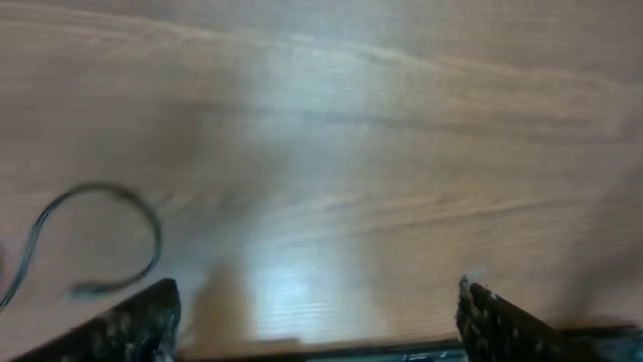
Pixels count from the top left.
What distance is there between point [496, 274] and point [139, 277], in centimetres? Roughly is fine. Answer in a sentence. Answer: The distance from point [496, 274] to point [139, 277] is 45 cm.
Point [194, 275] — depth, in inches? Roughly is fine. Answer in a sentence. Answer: Measured from the camera, point [194, 275] is 14 in away.
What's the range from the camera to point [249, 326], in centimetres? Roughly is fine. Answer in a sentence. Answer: The z-distance from the camera to point [249, 326] is 39 cm.
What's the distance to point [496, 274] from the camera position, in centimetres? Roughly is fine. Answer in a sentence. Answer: The camera is separated from point [496, 274] by 45 cm.
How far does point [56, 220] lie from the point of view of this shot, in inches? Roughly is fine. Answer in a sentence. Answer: The camera sees point [56, 220] at a depth of 13 in.
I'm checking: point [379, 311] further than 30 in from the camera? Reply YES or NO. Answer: NO
